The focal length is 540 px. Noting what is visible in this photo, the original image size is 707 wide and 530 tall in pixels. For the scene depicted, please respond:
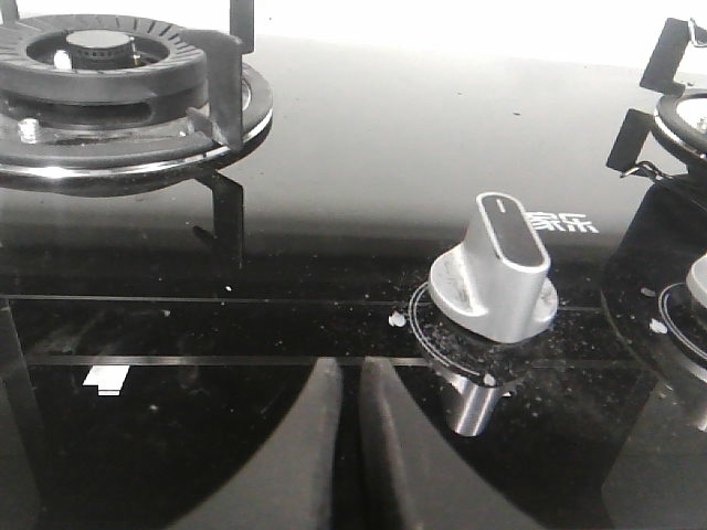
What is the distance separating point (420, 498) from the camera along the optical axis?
67 millimetres

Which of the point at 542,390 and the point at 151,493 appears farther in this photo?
the point at 542,390

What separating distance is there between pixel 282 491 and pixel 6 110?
0.273m

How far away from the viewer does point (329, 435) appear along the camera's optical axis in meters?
0.081

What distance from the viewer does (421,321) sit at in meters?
0.189

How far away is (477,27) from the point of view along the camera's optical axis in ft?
1.876

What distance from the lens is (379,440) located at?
83 mm

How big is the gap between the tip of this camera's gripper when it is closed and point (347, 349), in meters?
0.060

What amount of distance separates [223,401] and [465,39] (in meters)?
0.518

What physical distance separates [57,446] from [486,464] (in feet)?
0.366

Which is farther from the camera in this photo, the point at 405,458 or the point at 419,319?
the point at 419,319

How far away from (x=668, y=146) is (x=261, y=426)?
12.59 inches

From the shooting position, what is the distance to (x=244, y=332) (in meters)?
0.180

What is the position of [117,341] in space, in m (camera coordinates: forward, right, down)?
(0.172, -0.074, 0.031)

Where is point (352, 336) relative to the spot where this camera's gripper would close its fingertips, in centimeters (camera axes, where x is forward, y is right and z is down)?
(6.6, 0.0, -0.2)

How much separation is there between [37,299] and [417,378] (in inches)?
5.05

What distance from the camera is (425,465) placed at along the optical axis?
0.075 meters

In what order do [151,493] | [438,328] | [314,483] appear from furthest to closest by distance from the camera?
[438,328], [151,493], [314,483]

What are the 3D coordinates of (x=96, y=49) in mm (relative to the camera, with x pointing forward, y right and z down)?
(286, -134, -101)

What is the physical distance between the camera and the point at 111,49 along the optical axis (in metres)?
0.289

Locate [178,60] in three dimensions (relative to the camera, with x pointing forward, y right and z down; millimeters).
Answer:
(290, -93, -97)

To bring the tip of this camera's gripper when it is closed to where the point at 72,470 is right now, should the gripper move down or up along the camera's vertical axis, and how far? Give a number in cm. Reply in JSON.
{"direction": "down", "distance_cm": 2.3}

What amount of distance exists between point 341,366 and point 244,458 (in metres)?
0.041

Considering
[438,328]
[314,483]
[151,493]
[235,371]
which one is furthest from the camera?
[438,328]

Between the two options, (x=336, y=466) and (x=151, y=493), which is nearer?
(x=336, y=466)

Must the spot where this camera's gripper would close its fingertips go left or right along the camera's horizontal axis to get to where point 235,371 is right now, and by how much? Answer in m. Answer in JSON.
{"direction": "left", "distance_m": 0.036}

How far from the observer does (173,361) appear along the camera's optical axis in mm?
168
